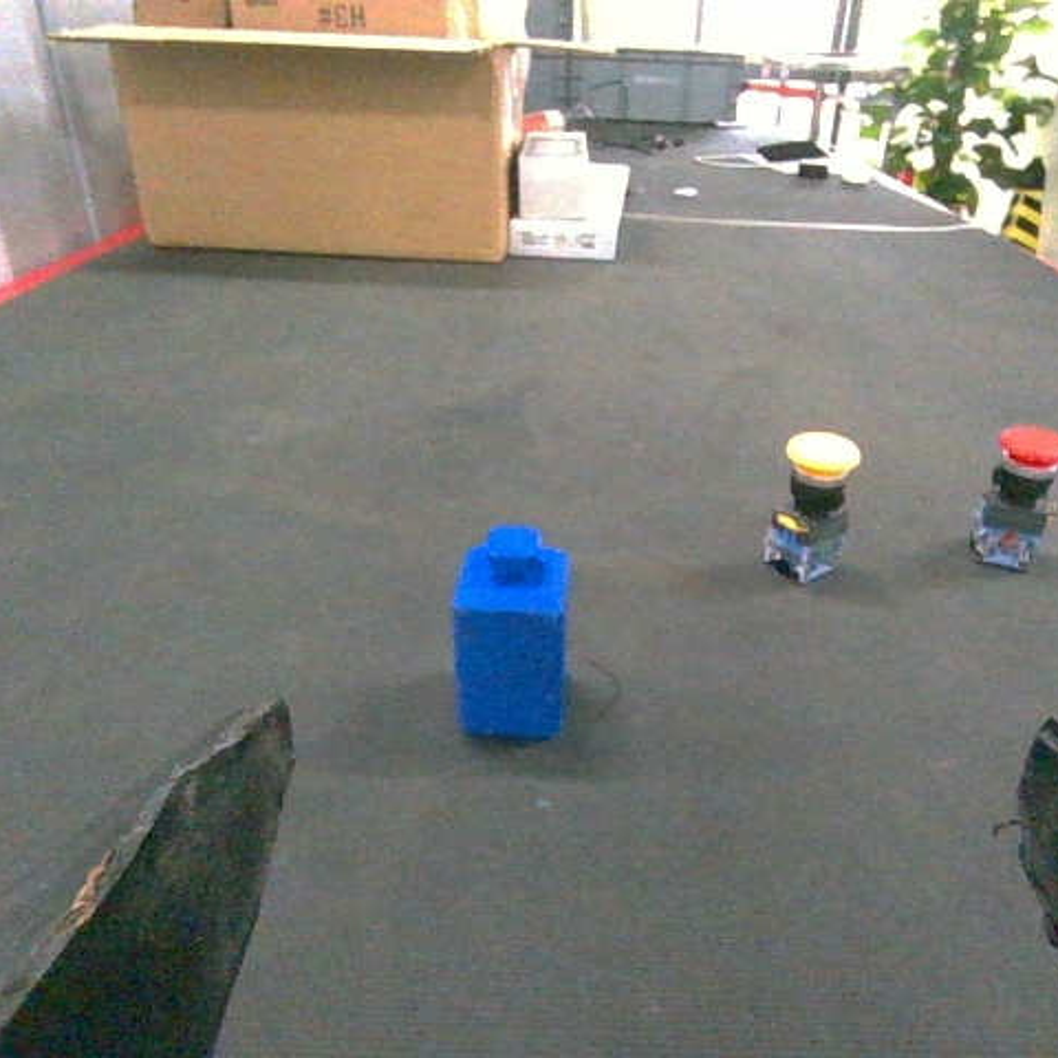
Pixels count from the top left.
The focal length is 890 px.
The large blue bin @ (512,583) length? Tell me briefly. Around 9.6 centimeters long.
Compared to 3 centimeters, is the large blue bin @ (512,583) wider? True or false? true
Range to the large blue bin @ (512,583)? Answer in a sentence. It's roughly 37.5 centimeters from the lens.
